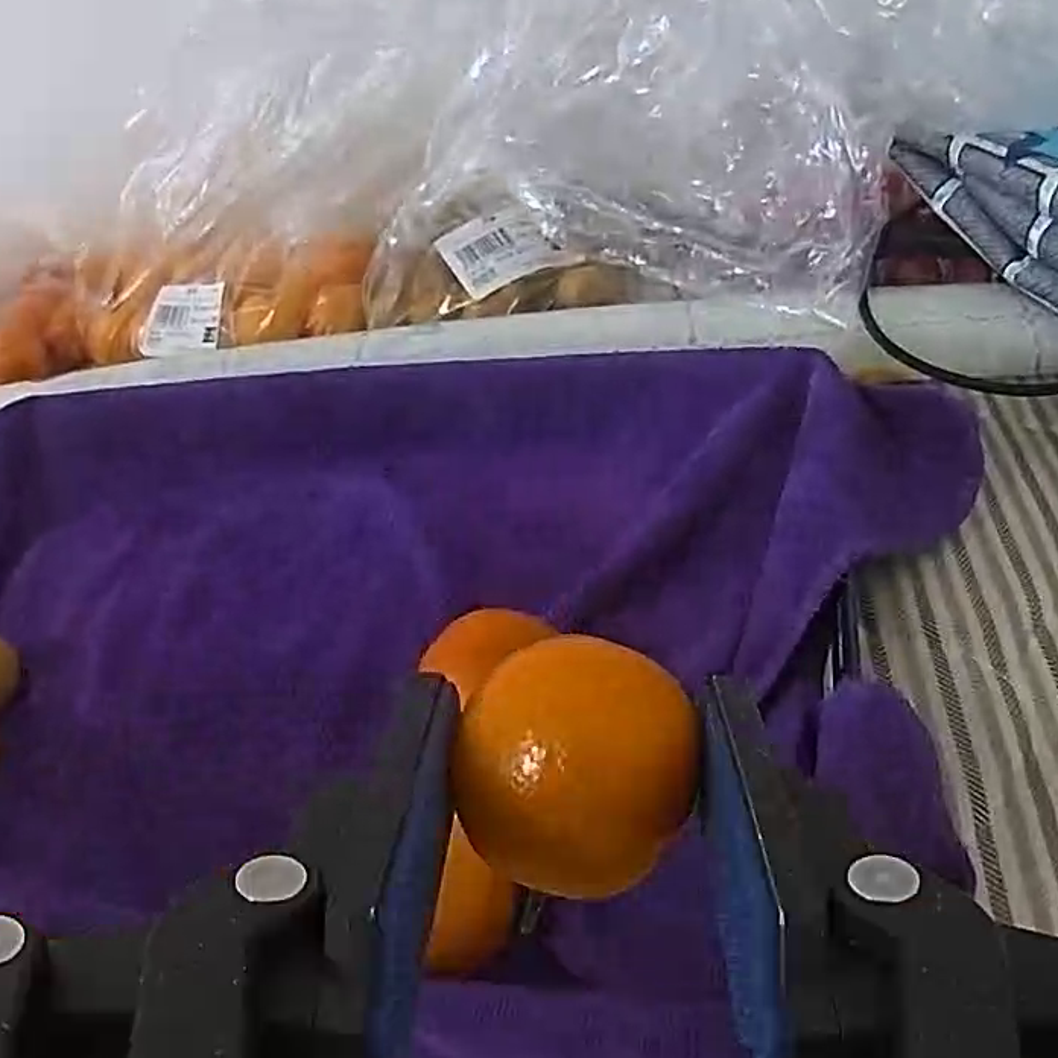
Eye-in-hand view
Query: Relative to the purple towel at [216, 578], is the orange at [578, 742] farther from or closer to the camera?
Result: closer
Query: To put the orange at [578, 742] where the purple towel at [216, 578] is, should it go right or left in the photo?
Result: left
Query: Quick check: is the orange at [578, 742] too wide for fingers that open to 1 centimeter?
Result: Yes.
